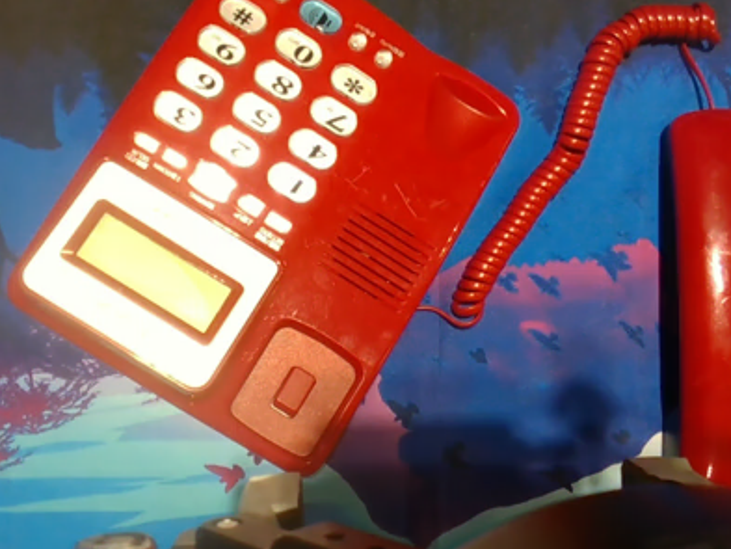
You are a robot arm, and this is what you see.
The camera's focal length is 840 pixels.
Input: closest to cam between pixel column 531, row 494 and pixel column 67, row 293?
Output: Pixel column 67, row 293 is closer to the camera.
Input: Camera distance of pixel column 339, row 462?
Output: Roughly 42.7 cm.
Input: What distance separates pixel column 473, row 179 from the camera?
Output: I'd say 40.3 cm.
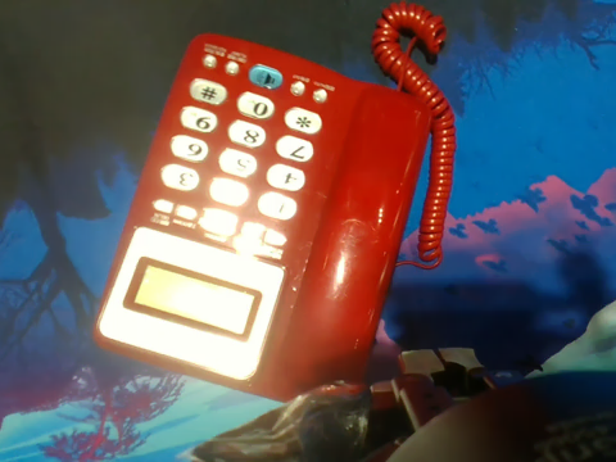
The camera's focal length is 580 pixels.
Input: Camera distance of pixel column 261, row 194?
Output: Roughly 36.0 cm.
Input: What distance separates pixel column 516, row 34 from the camera?
Output: I'd say 38.0 cm.
